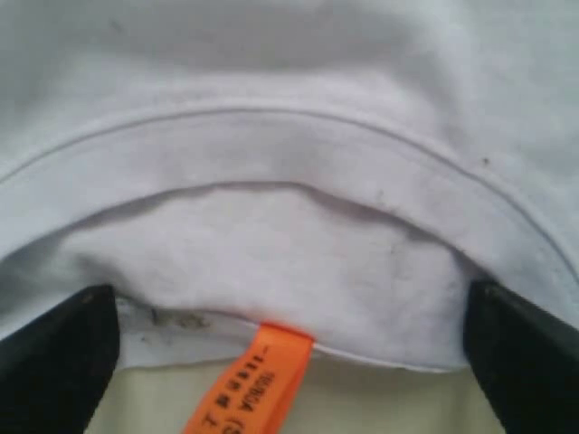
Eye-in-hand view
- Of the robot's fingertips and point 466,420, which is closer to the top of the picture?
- The robot's fingertips.
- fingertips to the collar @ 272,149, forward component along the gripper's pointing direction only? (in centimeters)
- Approximately 0.7 cm.
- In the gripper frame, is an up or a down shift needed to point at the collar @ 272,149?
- Up.
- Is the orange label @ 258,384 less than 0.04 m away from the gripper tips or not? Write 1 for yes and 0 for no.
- 1
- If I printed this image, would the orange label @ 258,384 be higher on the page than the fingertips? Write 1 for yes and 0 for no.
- 0.
